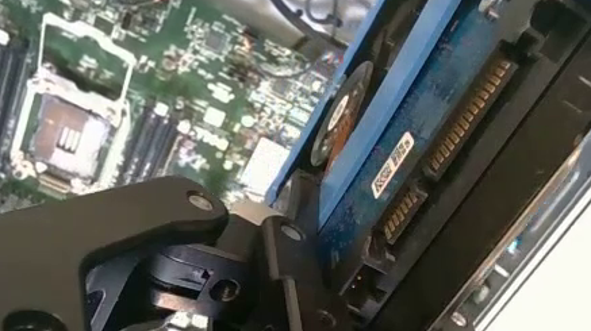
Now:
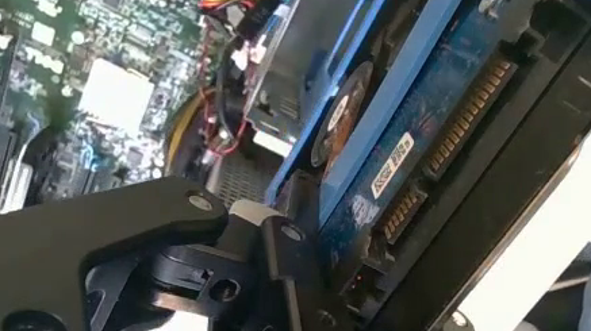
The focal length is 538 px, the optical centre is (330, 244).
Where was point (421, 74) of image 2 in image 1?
on the gripper
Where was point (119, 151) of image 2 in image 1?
hidden
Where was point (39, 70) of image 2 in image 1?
[206, 148]
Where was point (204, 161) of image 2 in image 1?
hidden
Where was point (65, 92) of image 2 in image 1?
[226, 166]
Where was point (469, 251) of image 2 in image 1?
on the gripper
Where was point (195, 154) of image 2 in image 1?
hidden
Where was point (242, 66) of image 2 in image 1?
hidden
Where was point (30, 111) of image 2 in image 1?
hidden
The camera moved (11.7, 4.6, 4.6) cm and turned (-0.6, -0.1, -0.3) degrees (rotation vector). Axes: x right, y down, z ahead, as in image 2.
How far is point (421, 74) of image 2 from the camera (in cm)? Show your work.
Same point in image 1: it moves with the camera, so can't triangulate
Depth by eye ≈ 12.3 cm
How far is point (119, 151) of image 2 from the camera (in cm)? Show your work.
Same point in image 1: hidden, so can't triangulate
Depth by eye ≈ 43.6 cm
